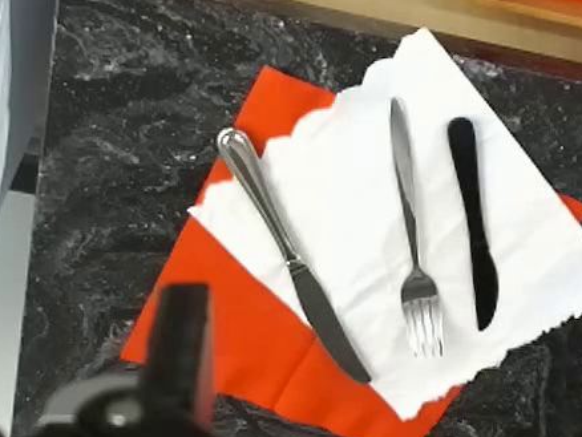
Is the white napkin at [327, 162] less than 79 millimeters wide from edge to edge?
no
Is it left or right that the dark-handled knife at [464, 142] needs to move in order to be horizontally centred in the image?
left
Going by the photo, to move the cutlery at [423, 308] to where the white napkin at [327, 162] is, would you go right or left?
left
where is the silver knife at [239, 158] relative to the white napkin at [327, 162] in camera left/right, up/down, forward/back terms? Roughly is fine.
57 millimeters left; 2 millimeters up; 5 millimeters back
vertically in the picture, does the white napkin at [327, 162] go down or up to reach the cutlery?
down
